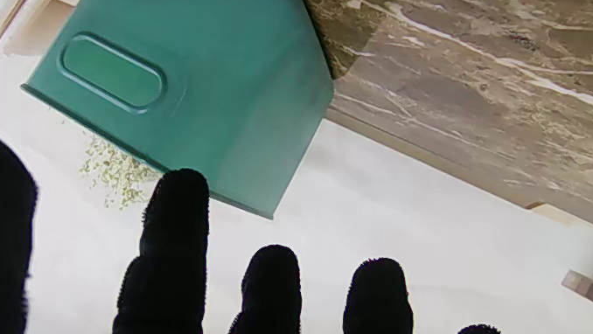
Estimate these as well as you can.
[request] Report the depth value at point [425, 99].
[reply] Around 0.397 meters.
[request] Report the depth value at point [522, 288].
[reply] Around 0.559 meters.
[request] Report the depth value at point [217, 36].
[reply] Around 0.287 meters.
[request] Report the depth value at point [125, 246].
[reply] Around 0.718 meters.
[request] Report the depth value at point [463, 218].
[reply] Around 0.595 meters.
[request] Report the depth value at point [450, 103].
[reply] Around 0.379 meters.
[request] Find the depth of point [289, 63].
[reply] Around 0.339 meters.
